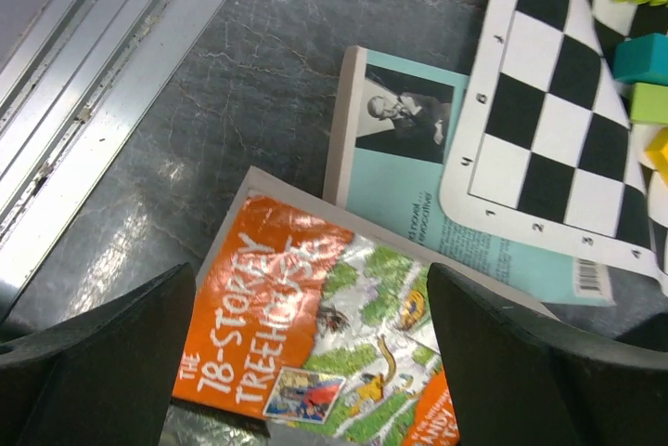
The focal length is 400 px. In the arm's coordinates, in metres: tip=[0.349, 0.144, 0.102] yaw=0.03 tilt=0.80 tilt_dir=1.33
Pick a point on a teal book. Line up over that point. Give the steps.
Teal book: at (398, 158)
Going straight down, the gripper lands at: (291, 255)
Offset right in the picture ≈ 0.066 m
Offset up in the picture ≈ 0.045 m
Picture right, in the arm's axes = (cos(yaw), sin(yaw)) = (cos(0.03), sin(0.03)) = (1.000, 0.030)
Picture up, in the arm's axes = (-sin(yaw), cos(yaw)) = (-0.030, 1.000)
Move = offset right × picture right + offset up × picture up = 0.066 × (1.000, 0.030) + 0.045 × (-0.030, 1.000) = (0.065, 0.047) m
Target = tip + move = (0.349, 0.144) + (0.065, 0.047) = (0.414, 0.191) m
Distance to move = √(0.065² + 0.047²) = 0.080 m
Lined up before the move (within 0.02 m)? 0.080 ≥ 0.02, so no
